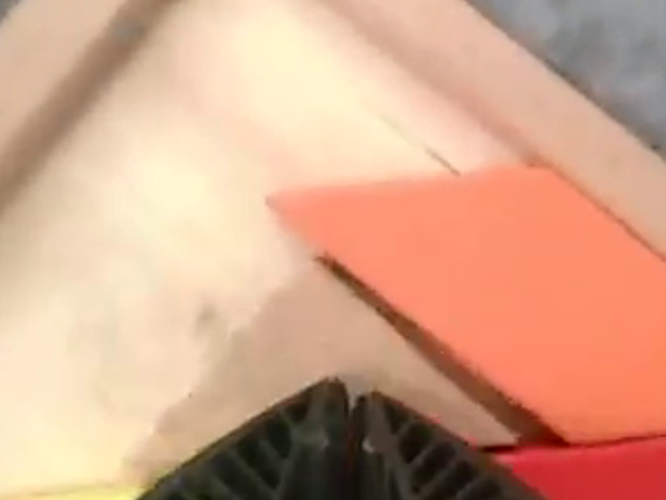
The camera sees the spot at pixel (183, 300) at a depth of 132 mm.
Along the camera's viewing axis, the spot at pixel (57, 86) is 127 mm out.
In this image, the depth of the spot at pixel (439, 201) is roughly 126 mm.
